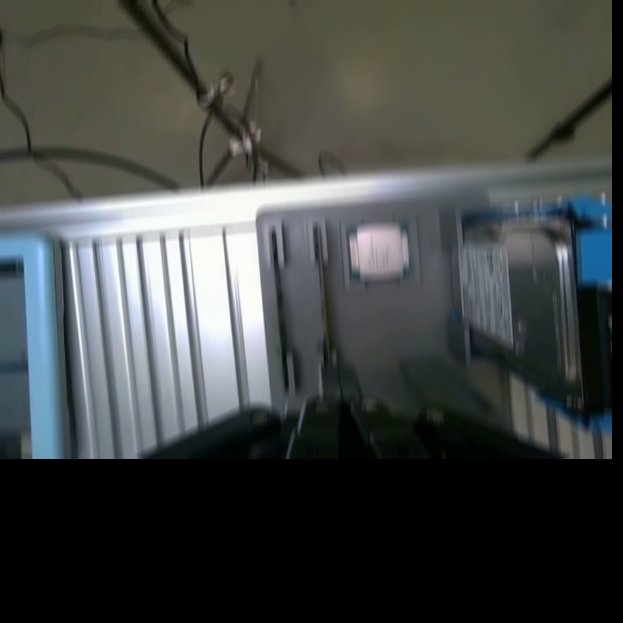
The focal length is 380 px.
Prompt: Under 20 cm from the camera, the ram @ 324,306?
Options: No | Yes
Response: No

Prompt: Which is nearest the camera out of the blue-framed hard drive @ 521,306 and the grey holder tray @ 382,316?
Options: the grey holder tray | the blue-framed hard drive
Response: the blue-framed hard drive

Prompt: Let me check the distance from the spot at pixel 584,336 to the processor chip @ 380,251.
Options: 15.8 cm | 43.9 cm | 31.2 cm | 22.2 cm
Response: 15.8 cm

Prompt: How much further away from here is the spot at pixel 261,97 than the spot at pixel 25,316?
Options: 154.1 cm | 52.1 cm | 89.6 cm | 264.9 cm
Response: 89.6 cm

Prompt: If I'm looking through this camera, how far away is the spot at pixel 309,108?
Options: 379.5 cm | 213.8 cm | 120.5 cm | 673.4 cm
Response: 120.5 cm

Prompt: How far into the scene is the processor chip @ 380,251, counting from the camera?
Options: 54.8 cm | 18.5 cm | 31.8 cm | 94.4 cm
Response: 31.8 cm

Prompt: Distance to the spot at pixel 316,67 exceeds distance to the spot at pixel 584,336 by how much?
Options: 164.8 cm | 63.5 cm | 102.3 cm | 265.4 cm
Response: 102.3 cm

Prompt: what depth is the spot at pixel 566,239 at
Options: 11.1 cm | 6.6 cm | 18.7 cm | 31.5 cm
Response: 18.7 cm

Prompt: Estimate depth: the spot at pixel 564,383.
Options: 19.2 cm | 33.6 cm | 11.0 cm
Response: 19.2 cm

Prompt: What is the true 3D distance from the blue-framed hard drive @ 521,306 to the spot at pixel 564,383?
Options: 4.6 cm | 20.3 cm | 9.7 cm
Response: 4.6 cm

